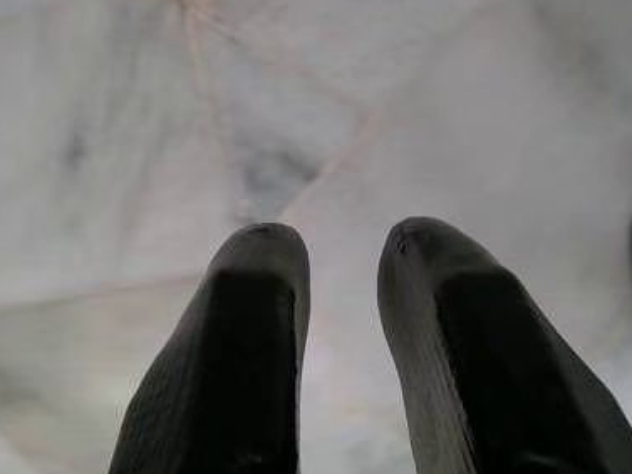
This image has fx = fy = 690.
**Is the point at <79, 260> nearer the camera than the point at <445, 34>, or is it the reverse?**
The point at <445, 34> is the nearer one.

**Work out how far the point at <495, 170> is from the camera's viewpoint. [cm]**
Somewhere near 64.1 cm.

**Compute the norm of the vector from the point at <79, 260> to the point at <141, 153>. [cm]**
They're about 14.5 cm apart.

